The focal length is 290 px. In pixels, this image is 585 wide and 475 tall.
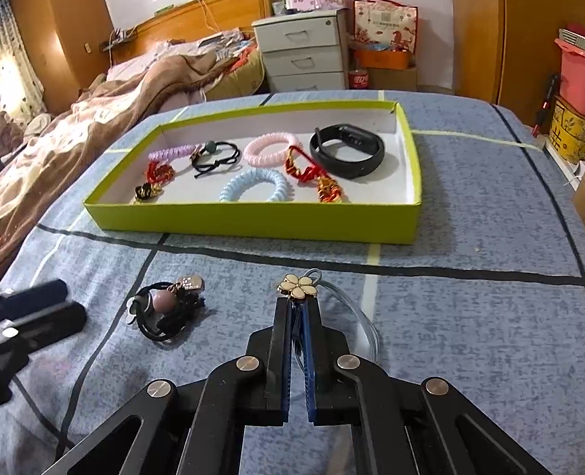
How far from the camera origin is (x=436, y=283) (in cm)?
14.1

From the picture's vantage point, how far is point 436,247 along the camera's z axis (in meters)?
0.157

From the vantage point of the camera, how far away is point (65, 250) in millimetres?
222

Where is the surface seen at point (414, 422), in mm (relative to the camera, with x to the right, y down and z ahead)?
(34, 52, 62)

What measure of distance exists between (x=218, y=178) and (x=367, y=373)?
0.702 ft

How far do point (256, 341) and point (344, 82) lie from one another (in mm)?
1373

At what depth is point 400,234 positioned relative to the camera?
158 mm

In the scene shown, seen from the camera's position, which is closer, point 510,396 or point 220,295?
point 510,396

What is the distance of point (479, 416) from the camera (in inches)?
2.00

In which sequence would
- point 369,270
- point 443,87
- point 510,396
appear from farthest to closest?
point 443,87
point 369,270
point 510,396

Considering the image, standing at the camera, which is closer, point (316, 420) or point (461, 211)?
point (316, 420)

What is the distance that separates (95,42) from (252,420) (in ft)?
8.711

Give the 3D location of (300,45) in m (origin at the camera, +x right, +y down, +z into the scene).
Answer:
(0.034, -0.871, 1.077)

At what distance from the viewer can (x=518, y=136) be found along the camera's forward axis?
0.735 ft

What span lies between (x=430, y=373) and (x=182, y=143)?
0.336 metres

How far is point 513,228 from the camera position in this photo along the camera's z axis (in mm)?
153

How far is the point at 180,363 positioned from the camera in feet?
0.445

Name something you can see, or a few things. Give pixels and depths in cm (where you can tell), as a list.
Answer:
- thin grey-blue hair tie (365, 317)
- yellow-green tray (249, 221): 17.6 cm
- black wristband (349, 152): 23.8 cm
- brown blanket (64, 147)
